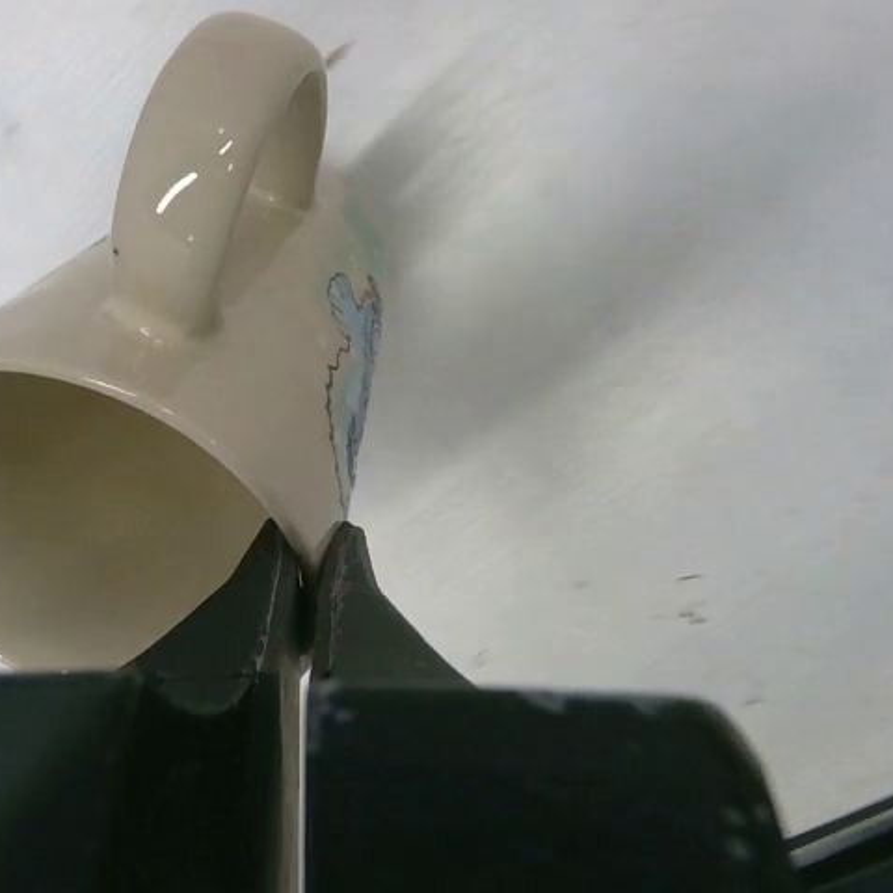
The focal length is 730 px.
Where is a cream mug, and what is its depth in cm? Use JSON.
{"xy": [73, 469], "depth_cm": 18.0}
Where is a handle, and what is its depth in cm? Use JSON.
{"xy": [235, 116], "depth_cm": 10.9}
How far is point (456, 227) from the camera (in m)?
0.25
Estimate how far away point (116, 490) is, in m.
0.19
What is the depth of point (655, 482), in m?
0.26
